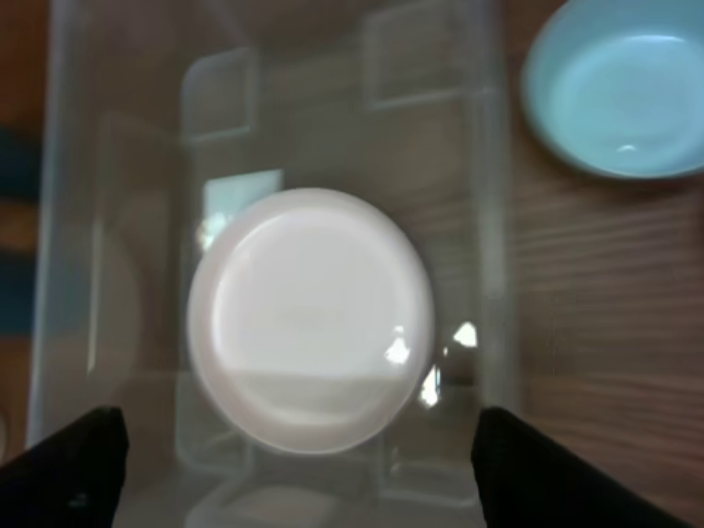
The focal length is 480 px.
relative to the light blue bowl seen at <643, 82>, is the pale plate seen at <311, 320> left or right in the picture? left
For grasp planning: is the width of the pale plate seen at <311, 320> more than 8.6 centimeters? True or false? true
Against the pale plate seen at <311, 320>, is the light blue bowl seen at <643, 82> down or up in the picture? up
